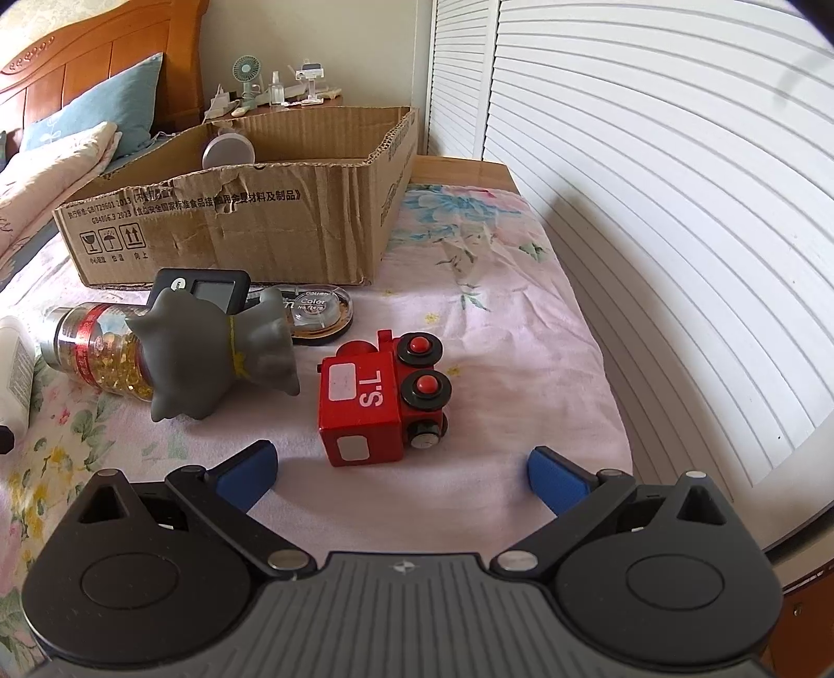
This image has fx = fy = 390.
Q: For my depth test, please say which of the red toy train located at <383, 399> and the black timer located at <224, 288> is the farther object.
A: Looks like the black timer.
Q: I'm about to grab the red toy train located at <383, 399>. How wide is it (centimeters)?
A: 4.8 cm
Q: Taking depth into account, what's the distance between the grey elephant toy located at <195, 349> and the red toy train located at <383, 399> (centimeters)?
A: 7.7 cm
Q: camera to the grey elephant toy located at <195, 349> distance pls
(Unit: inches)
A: About 5.5 in.
